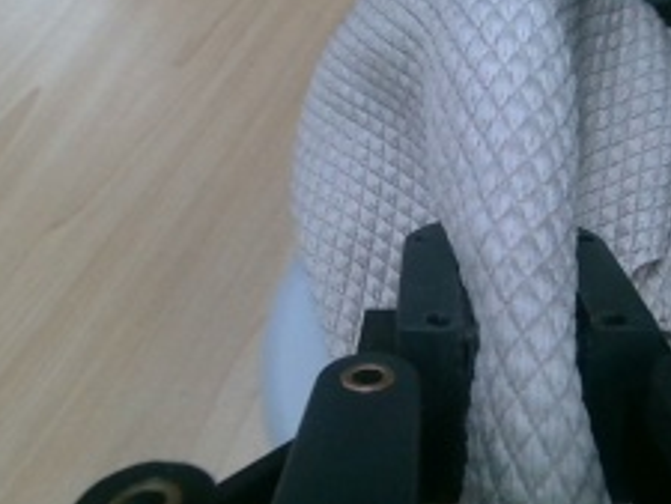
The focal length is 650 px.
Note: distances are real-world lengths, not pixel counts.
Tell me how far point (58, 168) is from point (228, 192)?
3.00 inches

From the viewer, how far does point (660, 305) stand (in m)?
0.111

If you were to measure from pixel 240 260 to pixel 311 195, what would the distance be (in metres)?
0.133

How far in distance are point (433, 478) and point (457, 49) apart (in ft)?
0.191

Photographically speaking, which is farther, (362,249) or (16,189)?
(16,189)

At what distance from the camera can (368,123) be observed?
0.121m

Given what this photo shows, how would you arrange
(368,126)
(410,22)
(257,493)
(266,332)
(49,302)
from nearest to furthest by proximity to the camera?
(257,493), (410,22), (368,126), (266,332), (49,302)

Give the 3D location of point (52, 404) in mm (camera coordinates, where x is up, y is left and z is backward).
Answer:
(-54, 100, -250)

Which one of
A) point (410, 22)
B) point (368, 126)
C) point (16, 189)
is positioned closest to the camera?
point (410, 22)

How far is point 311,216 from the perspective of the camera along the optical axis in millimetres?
133

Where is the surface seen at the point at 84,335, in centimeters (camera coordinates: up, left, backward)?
(-3.1, 9.2, -25.9)

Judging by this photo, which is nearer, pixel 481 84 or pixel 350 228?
pixel 481 84

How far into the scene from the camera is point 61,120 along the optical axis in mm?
305

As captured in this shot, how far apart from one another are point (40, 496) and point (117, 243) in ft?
0.311

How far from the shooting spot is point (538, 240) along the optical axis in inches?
3.20

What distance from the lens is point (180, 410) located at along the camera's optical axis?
0.791 ft

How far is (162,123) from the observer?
29.5 centimetres

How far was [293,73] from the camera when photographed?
0.297m

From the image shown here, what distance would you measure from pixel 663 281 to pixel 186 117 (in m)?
0.231

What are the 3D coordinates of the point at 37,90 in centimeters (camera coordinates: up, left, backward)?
(7.3, 13.3, -31.4)

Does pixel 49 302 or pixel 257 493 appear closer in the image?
pixel 257 493

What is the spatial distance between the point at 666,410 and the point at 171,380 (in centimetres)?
20.8

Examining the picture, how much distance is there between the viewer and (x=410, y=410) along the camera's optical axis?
0.219 feet
